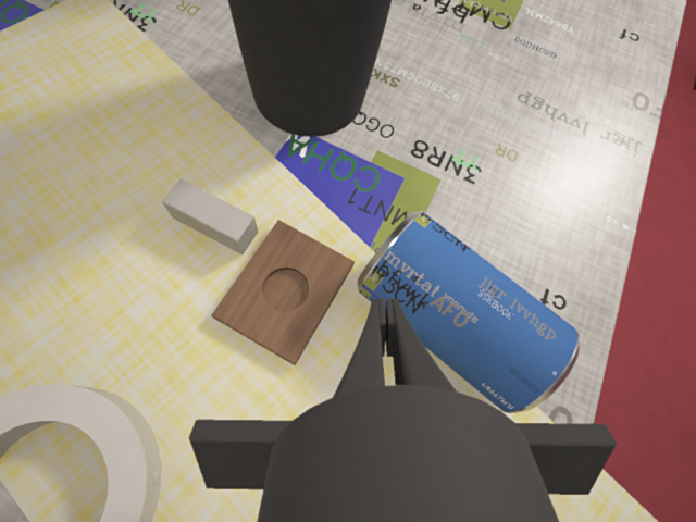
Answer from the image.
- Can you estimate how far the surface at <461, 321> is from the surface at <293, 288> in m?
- 0.12 m.
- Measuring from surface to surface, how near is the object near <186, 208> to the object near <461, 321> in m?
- 0.08 m.
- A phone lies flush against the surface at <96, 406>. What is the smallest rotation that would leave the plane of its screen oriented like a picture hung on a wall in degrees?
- 90 deg.
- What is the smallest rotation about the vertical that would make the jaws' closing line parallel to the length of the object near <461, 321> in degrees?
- 39 deg.
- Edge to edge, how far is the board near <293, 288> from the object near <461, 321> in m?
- 0.01 m.
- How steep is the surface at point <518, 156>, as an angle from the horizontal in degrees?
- 0 deg.
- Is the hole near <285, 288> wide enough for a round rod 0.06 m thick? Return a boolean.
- False
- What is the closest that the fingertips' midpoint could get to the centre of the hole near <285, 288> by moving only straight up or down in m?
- 0.06 m.
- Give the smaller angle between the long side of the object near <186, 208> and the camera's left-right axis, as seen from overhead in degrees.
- 27 deg.
